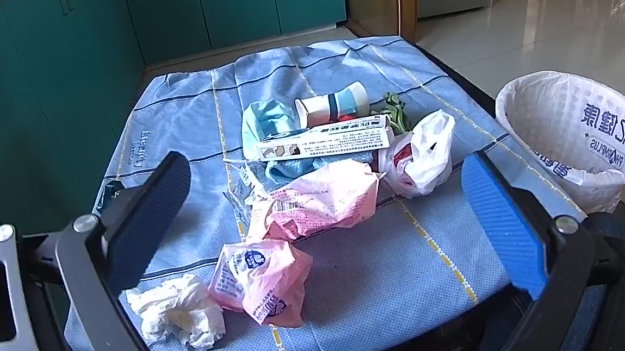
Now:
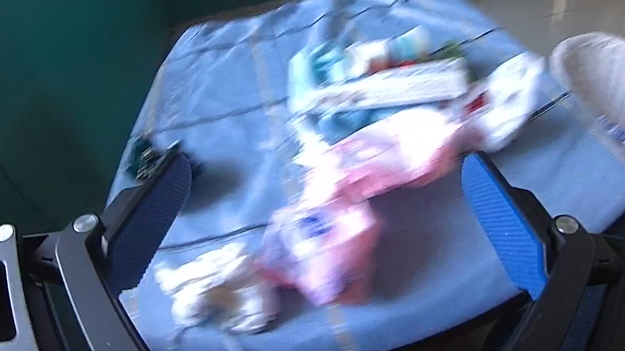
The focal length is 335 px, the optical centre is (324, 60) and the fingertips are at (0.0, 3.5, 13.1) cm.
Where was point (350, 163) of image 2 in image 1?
[287, 207]
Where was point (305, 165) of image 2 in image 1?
[254, 206]
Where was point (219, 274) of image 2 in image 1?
[176, 298]
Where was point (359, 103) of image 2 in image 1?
[299, 153]
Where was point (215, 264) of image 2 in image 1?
[173, 289]
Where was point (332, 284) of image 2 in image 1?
[264, 309]
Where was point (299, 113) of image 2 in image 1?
[249, 161]
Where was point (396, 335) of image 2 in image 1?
out of view
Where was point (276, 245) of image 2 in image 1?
[223, 274]
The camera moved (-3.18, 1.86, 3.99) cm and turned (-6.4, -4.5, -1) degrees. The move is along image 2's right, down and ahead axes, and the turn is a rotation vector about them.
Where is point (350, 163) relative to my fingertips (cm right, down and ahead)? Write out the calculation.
In image 1: (287, 207)
Lens distortion: too large to triangulate
Depth by eye ≈ 21.2 cm
Right of the camera ≈ 1.7 cm
Down from the camera ≈ 6.8 cm
From the fingertips = (right, down, depth) − fingertips = (1.7, 6.8, 21.2) − (0.0, 3.5, 13.1) = (1.7, 3.3, 8.1) cm
Between the fingers? no
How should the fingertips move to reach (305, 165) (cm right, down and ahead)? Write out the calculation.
In image 1: (254, 206)
Lens distortion: too large to triangulate
Depth by eye ≈ 29.2 cm
Right of the camera ≈ -1.7 cm
Down from the camera ≈ 9.5 cm
From the fingertips = (right, down, depth) − fingertips = (-1.7, 9.5, 29.2) − (0.0, 3.5, 13.1) = (-1.7, 6.0, 16.1) cm
Between the fingers? no
